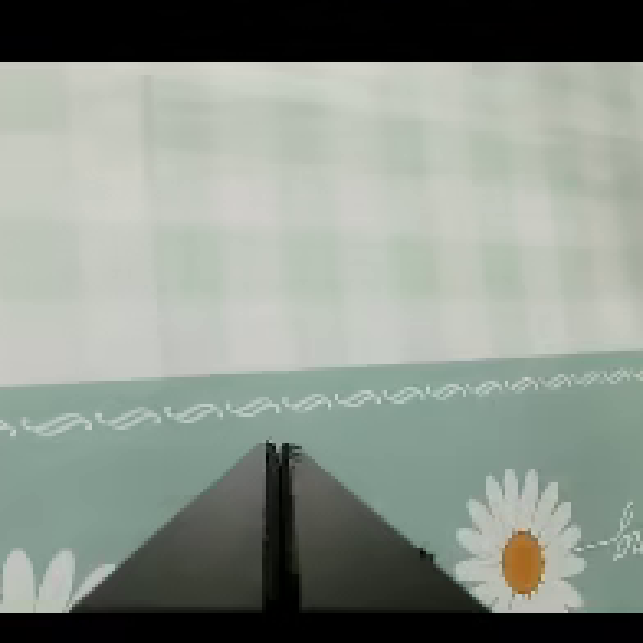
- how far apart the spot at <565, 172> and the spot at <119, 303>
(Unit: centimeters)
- 35.2 centimetres or so.
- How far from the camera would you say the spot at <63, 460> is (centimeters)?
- The camera is 34.6 centimetres from the spot at <63, 460>.
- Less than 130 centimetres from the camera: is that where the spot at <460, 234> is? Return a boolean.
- True
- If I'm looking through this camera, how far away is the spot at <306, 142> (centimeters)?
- It's roughly 45.0 centimetres from the lens.
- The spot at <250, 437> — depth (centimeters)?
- Maybe 40.1 centimetres.
